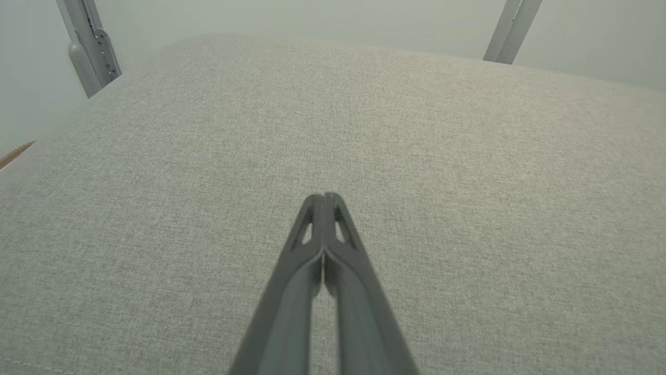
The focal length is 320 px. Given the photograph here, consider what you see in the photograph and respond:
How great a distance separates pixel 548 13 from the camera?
2.270 ft

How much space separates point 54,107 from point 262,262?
716 mm

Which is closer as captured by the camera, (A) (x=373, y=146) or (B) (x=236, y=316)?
(B) (x=236, y=316)

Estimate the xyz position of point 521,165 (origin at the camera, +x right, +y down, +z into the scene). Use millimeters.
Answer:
(157, -18, 269)

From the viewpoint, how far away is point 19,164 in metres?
0.233

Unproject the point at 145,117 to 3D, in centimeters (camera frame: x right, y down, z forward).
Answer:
(-17.2, -6.4, 27.5)

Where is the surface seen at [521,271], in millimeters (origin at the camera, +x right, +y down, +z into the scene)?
(119, 53, 203)

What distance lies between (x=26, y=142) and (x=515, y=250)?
31.05 inches

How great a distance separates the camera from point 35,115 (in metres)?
0.559

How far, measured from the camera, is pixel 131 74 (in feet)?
1.172

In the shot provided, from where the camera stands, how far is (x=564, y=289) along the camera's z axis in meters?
0.199

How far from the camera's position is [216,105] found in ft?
0.966

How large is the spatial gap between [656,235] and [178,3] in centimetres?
90.0

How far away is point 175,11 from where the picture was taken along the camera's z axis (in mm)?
719

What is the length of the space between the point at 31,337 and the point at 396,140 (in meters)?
0.278

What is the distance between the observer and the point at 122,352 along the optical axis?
0.154m

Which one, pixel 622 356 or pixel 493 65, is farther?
pixel 493 65

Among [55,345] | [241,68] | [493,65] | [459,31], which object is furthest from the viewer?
[459,31]

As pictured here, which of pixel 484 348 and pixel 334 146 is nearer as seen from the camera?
pixel 484 348

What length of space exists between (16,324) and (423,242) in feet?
0.798

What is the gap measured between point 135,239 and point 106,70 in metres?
0.828

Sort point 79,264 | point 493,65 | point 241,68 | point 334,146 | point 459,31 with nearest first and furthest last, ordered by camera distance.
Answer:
point 79,264, point 334,146, point 241,68, point 493,65, point 459,31

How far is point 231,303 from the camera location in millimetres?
174
